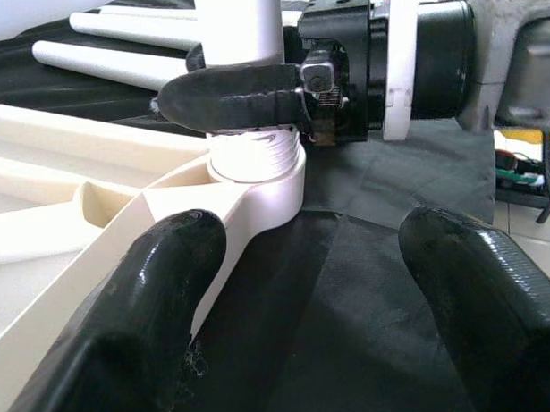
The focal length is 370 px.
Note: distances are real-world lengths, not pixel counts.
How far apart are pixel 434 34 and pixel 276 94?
0.190 feet

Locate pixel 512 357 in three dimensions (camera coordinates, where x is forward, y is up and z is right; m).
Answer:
(0.060, -0.025, 0.040)

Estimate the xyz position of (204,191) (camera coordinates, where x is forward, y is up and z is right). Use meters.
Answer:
(0.177, 0.007, -0.034)

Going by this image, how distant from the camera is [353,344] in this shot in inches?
6.28

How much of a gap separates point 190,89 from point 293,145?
0.059m

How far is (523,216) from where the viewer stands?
93.9 centimetres

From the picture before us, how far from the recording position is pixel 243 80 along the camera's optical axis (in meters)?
0.140

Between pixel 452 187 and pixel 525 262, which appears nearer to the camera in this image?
pixel 525 262

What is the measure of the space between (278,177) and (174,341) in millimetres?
127

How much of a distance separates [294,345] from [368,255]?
67 mm

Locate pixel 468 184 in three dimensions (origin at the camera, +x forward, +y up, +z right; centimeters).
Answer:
(23.1, 1.4, 12.4)

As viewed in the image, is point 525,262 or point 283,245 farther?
point 283,245

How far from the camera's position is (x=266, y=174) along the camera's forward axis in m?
0.183

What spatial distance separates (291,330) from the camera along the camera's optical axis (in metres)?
0.167

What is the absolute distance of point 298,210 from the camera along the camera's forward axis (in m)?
0.221

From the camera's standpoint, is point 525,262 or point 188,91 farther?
point 188,91

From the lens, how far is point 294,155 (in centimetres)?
19.0

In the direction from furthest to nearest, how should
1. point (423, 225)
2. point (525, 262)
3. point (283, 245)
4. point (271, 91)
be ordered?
1. point (283, 245)
2. point (271, 91)
3. point (423, 225)
4. point (525, 262)

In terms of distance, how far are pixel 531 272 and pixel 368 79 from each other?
0.093 metres

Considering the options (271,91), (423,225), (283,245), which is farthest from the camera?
(283,245)

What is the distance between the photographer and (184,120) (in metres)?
0.158

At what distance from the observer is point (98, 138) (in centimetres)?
24.4

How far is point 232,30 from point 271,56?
0.059 feet
